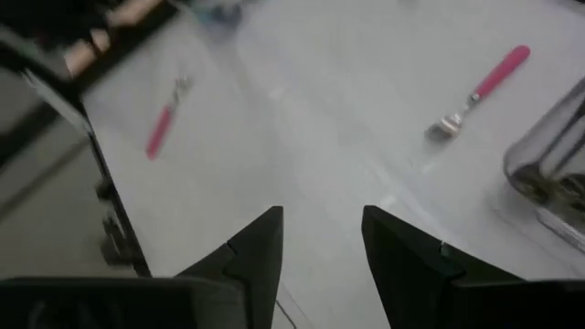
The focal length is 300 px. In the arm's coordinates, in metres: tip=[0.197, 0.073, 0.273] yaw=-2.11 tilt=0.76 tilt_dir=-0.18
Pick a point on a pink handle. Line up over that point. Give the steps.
Pink handle: at (518, 54)
Where the gripper would land: (375, 253)
Gap right in the picture ≈ 0.207 m
Gap up in the picture ≈ 0.252 m
Picture right, in the arm's axes = (cos(yaw), sin(yaw)) = (cos(-2.11), sin(-2.11)) = (-0.513, -0.858)
Picture up, in the arm's axes = (-sin(yaw), cos(yaw)) = (0.858, -0.513)
Move = gap right · picture right + gap up · picture up = 0.207 · (-0.513, -0.858) + 0.252 · (0.858, -0.513) = (0.110, -0.307) m
Goal = tip + move = (0.197, 0.073) + (0.110, -0.307) = (0.307, -0.234) m
Length of the move = √(0.110² + (-0.307)²) = 0.326 m
Lined up before the move (within 0.02 m)? 0.326 ≥ 0.02, so no
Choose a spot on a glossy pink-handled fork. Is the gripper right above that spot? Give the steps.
Glossy pink-handled fork: at (443, 131)
Where the gripper would land: (375, 253)
Gap right in the picture ≈ 0.101 m
Gap up in the picture ≈ 0.155 m
Picture right, in the arm's axes = (cos(yaw), sin(yaw)) = (cos(-2.11), sin(-2.11)) = (-0.513, -0.858)
Picture up, in the arm's axes = (-sin(yaw), cos(yaw)) = (0.858, -0.513)
Move = gap right · picture right + gap up · picture up = 0.101 · (-0.513, -0.858) + 0.155 · (0.858, -0.513) = (0.081, -0.166) m
Goal = tip + move = (0.197, 0.073) + (0.081, -0.166) = (0.278, -0.093) m
Length of the move = √(0.081² + (-0.166)²) = 0.185 m
Lined up (within 0.02 m)? 0.185 ≥ 0.02, so no
